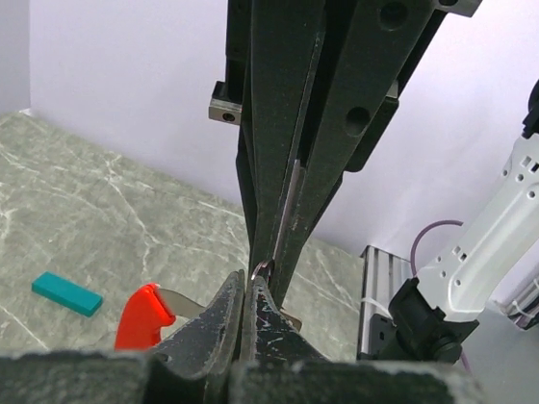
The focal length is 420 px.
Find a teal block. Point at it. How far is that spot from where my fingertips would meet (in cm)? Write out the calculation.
Where the fingertips would meet: pixel (248, 282), depth ≈ 14.9 cm
Teal block: pixel (52, 288), depth ≈ 47.2 cm
Ahead = object depth − fingertip depth = 47.2 − 14.9 = 32.3 cm
Right of the fingertips ≈ -23.7 cm
Down from the fingertips ≈ 4.5 cm
Straight-line distance = √(ahead² + right² + down²) = √(32.3² + (-23.7)² + 4.5²) = 40.3 cm
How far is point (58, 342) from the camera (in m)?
0.435
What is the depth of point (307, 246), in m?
0.725
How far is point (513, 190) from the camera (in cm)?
37.1
